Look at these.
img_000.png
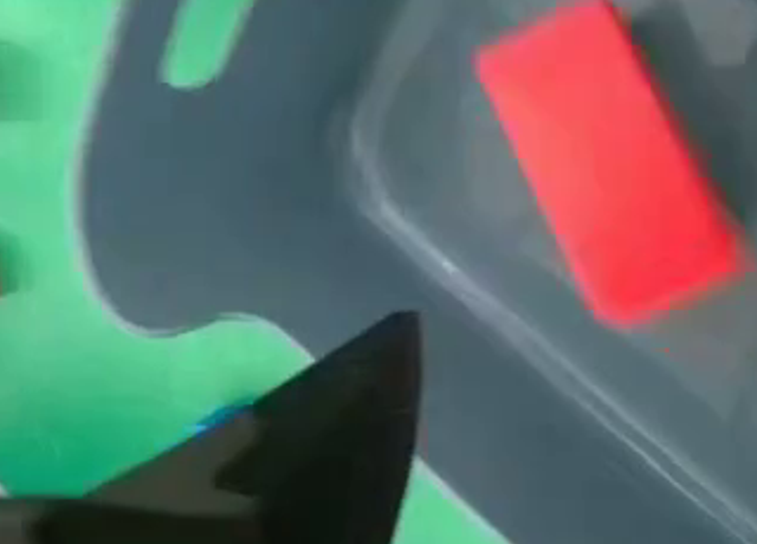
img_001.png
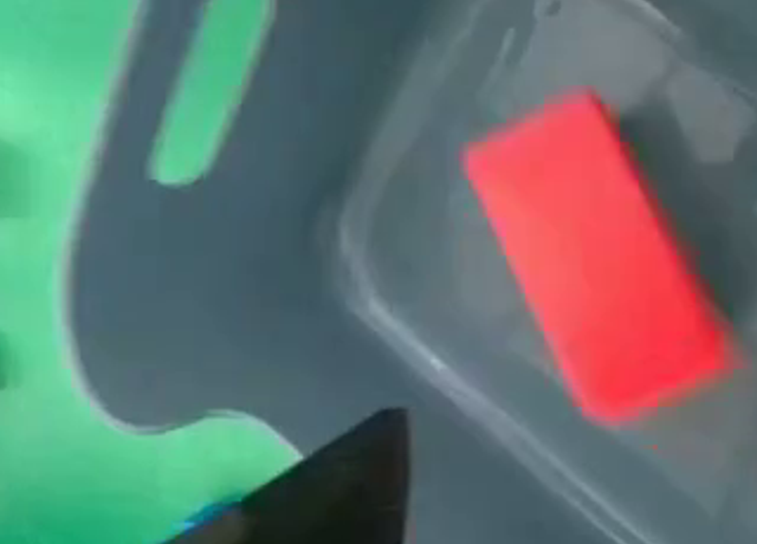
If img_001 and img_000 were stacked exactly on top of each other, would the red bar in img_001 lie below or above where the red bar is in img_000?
below

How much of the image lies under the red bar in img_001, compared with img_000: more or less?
less

